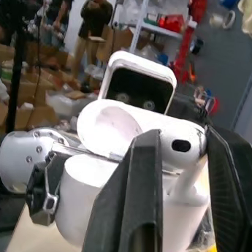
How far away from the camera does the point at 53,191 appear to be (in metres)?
0.145

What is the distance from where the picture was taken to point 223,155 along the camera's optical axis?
7.4 centimetres

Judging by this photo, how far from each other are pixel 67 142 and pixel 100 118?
0.343ft

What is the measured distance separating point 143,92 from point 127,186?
13.2 centimetres

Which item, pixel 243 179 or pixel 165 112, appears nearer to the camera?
pixel 243 179

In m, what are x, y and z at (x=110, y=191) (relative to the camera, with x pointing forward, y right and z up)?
(0.069, -0.003, -0.015)

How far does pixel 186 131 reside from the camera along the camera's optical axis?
0.096 metres

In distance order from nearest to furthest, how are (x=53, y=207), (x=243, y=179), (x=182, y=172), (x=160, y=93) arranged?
(x=243, y=179), (x=182, y=172), (x=53, y=207), (x=160, y=93)

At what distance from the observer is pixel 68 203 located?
13.4 centimetres

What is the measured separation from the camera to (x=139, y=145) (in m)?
0.082

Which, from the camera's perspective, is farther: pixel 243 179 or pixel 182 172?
pixel 182 172

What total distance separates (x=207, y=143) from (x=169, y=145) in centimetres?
1.3

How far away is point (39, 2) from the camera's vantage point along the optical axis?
1.133 m

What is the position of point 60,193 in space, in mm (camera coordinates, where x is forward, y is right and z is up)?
(141, -31, -32)

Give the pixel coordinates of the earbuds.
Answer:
[180, 152]

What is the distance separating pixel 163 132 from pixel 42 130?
0.675 ft

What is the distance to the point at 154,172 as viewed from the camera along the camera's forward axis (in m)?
0.069

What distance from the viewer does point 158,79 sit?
191 millimetres
